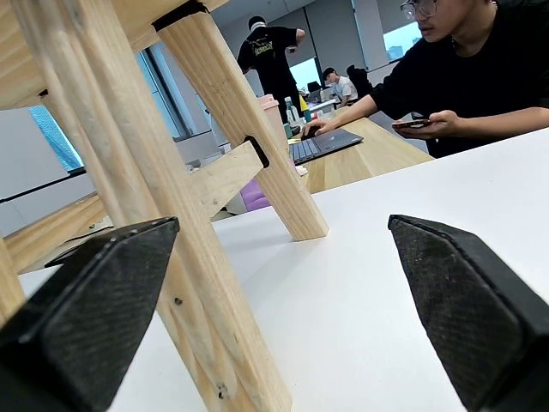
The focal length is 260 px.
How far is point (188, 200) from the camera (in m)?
0.12
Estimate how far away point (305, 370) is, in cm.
15.6
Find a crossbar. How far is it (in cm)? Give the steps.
Location: (219, 176)
Edge pixels: (217, 159), (236, 194)
Span in pixels = sqrt((236 - 217)^2 + (194 - 159)^2) = 40 px
True span ≈ 2.8 cm
Distance from the camera = focal length * true span / span in pixels = 260 * 2.8 / 40 = 18.2 cm
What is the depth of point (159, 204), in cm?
12.1
